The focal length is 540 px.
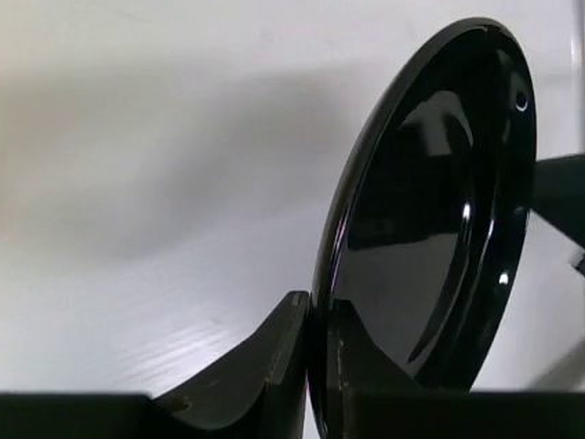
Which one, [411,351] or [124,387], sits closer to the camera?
[411,351]

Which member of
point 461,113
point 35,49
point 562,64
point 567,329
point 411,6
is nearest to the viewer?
point 461,113

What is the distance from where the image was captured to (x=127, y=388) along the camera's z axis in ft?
0.91

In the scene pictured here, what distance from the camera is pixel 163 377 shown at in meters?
0.29

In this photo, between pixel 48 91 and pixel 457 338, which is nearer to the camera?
pixel 457 338

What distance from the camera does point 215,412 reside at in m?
0.07

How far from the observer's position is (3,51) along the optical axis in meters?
0.24

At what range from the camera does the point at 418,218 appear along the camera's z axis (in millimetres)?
196

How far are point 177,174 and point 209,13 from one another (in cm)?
8.5

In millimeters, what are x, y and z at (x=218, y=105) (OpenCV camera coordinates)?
(-39, -60, 295)

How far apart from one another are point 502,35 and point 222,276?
19.2 centimetres

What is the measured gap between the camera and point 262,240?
1.040ft

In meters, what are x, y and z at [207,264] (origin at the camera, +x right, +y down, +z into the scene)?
(-0.045, 0.025, 0.297)

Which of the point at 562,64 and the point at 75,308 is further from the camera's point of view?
the point at 562,64

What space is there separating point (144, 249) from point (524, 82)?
0.19m

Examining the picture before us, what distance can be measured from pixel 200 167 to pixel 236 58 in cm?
6.3

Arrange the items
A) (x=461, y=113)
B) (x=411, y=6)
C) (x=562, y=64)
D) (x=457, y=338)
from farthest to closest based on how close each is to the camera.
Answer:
(x=562, y=64) > (x=411, y=6) > (x=457, y=338) > (x=461, y=113)

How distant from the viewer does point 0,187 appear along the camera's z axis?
240 millimetres

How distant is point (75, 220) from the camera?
25.7 centimetres

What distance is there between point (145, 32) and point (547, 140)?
376 millimetres

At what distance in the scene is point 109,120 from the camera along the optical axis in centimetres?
26.4

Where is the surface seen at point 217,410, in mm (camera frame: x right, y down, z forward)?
(-10, 25, 70)

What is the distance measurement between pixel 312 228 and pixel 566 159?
0.15 metres
